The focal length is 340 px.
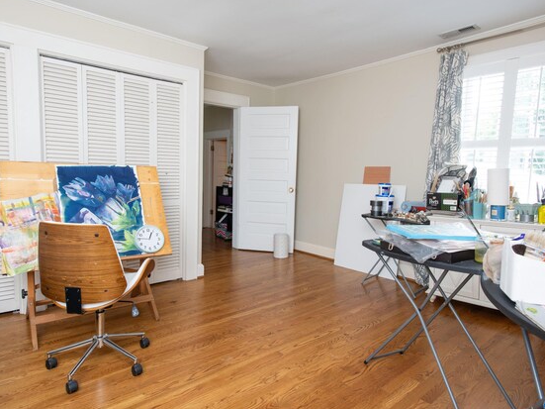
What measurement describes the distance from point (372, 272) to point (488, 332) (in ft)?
5.14

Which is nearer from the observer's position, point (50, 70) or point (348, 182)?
point (50, 70)

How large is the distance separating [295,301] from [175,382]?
1.55 metres

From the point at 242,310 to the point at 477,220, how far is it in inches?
89.6

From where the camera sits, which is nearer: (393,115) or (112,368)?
(112,368)

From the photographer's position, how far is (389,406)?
1.87 meters

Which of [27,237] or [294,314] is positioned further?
[294,314]

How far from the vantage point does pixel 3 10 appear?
8.91 ft

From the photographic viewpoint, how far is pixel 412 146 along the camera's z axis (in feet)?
13.3

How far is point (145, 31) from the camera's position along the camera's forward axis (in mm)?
3446

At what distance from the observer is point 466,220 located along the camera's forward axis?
315 cm

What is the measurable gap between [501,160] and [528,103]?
1.82ft

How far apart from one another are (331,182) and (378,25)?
7.35 ft

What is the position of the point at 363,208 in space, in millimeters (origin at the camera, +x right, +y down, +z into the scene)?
(1179, 51, 4465)

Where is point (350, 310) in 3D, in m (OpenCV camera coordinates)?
(0.72, 0.97, 3.16)

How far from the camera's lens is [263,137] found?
5.31 m

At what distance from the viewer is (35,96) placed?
9.46 feet

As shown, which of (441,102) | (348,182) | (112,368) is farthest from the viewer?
(348,182)

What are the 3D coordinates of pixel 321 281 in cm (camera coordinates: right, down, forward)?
(57, 90, 400)

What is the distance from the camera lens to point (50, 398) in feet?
6.10

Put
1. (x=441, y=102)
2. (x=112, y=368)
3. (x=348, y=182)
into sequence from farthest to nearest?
(x=348, y=182) > (x=441, y=102) > (x=112, y=368)

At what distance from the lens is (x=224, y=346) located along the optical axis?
2463 mm

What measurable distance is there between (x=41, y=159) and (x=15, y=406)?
1968mm
